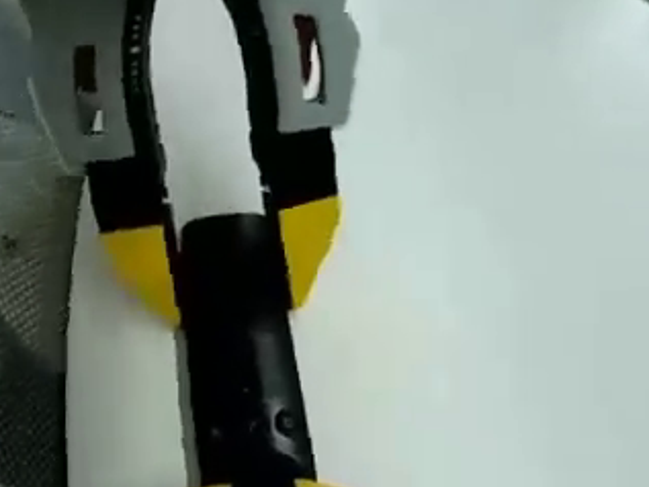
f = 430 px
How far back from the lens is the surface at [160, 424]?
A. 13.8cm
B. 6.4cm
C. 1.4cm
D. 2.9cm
A.
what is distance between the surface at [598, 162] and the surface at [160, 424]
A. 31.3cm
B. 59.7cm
A.
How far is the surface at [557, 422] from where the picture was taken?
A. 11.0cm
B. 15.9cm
B.
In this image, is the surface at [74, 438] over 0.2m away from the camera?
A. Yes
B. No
B.
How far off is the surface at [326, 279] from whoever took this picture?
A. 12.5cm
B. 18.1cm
B.
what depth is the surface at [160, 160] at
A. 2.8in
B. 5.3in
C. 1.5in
B.
